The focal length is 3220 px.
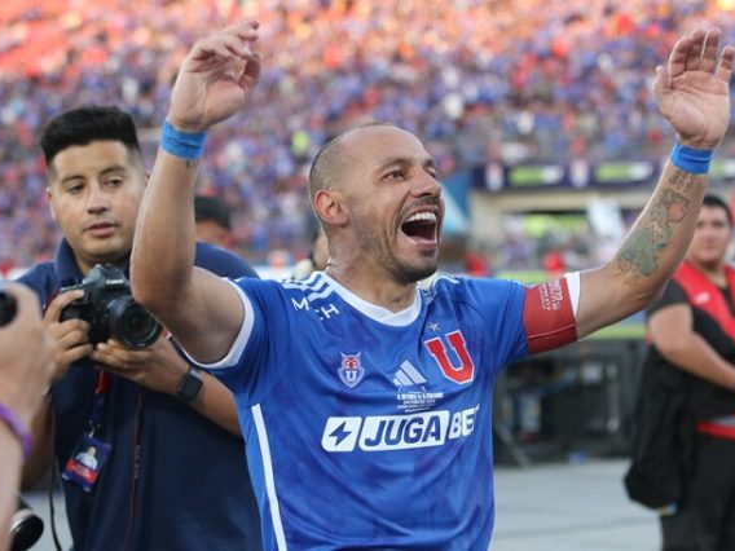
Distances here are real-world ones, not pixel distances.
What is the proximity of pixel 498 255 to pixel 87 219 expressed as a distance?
168ft

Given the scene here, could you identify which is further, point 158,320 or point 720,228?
point 720,228

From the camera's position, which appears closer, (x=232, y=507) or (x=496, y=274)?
(x=232, y=507)

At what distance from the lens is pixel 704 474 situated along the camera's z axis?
47.6ft

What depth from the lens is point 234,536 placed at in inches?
346

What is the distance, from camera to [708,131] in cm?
818

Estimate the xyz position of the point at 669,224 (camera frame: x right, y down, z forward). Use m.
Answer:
(0.78, -0.13, 8.35)

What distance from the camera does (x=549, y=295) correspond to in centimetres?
836

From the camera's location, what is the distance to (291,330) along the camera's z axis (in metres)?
7.69

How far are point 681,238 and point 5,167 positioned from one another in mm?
60912

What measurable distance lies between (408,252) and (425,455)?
0.60 meters

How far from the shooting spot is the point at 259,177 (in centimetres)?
6851

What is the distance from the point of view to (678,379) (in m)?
14.9

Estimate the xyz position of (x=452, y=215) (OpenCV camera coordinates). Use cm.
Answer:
(167, -119, 6349)

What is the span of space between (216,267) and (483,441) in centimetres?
143

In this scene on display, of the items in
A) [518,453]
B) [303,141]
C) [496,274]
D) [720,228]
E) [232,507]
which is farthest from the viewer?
[303,141]

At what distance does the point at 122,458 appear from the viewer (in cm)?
865

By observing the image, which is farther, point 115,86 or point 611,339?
point 115,86

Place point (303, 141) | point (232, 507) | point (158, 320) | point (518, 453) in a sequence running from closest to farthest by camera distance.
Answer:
point (158, 320)
point (232, 507)
point (518, 453)
point (303, 141)

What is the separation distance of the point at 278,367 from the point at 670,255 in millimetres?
1243

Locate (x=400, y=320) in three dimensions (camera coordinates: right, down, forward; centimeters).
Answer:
(8, 11, 789)

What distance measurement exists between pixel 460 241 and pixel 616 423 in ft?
80.0

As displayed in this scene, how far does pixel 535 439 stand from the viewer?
97.5 ft
